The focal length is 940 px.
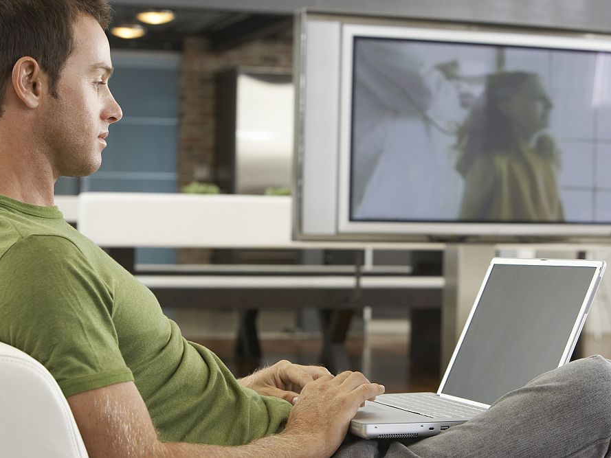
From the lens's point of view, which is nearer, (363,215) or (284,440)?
(284,440)

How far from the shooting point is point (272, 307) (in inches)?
172

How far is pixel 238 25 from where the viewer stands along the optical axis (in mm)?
8410

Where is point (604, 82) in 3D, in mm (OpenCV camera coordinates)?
(940, -460, 2958)

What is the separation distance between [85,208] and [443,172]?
1.73 m

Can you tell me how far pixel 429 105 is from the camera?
2.84 metres

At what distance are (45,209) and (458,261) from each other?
2.01 meters

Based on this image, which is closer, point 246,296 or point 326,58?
point 326,58

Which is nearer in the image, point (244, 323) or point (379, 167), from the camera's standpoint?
point (379, 167)

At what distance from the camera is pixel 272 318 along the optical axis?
7595 millimetres

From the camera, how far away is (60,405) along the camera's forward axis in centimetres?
96

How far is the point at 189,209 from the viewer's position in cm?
401

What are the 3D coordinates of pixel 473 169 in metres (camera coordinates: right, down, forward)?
(0.52, -0.18, 2.90)

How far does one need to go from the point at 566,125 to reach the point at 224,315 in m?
5.17

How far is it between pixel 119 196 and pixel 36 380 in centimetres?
308

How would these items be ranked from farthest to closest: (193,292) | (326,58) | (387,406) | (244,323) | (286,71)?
(286,71), (244,323), (193,292), (326,58), (387,406)

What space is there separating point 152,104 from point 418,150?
6814 millimetres

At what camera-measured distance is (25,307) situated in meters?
1.00

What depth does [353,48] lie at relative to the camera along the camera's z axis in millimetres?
2724

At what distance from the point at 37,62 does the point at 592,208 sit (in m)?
2.22

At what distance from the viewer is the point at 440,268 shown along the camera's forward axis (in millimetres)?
5051

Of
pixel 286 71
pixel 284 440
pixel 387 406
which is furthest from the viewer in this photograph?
pixel 286 71

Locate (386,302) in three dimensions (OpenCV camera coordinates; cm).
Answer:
(40, 36, 461)
